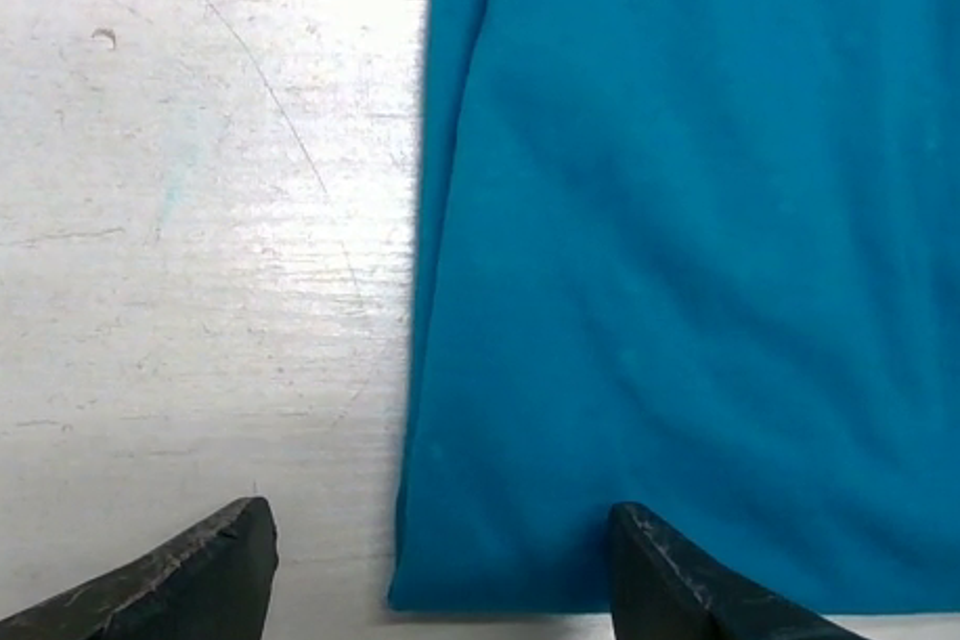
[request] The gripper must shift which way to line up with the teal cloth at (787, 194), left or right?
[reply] Right, I think.
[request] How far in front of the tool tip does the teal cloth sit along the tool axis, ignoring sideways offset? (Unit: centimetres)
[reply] 5.6 centimeters forward.
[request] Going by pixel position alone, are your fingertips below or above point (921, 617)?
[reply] The fingertips appear above point (921, 617) in the 2D image.
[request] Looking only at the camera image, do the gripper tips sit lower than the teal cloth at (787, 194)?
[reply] Yes.
